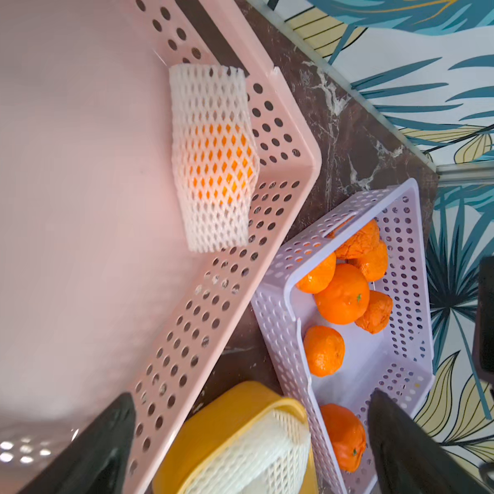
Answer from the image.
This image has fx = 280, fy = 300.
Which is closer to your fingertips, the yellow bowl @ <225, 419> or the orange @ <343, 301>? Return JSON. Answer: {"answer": "yellow bowl"}
